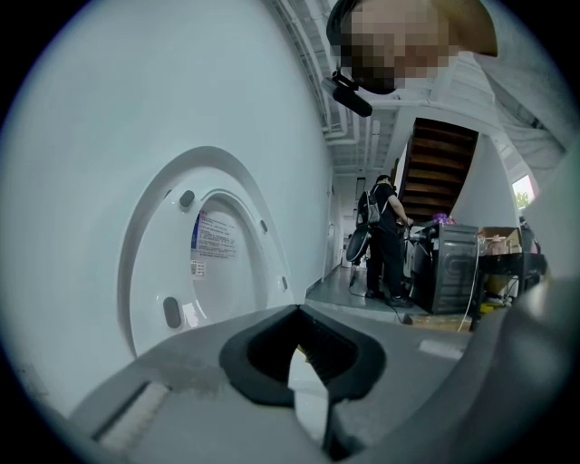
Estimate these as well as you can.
How long would a straight line from the lid at <213, 264> to point <328, 182> be? Round it. Tell me briefly.
=> Looks like 2.3 meters.
What's the distance from my viewpoint to the lid at <213, 264>? Round it. Tell me briefly.
=> That's 0.3 meters.
Between the person at <385, 236> and point <275, 173>, how far is it? Round it. Tell me briefly.
=> approx 1.3 meters
Which one is closer up, point <339, 189> or point <328, 182>? Tell me briefly.
=> Pretty sure it's point <328, 182>.
distance camera the person at <385, 236>
Round it. Tell me briefly.
=> Maybe 1.3 meters.
Determine whether point <270, 174> is positioned farther from the camera than point <326, 275>. Reply YES or NO.
=> NO.
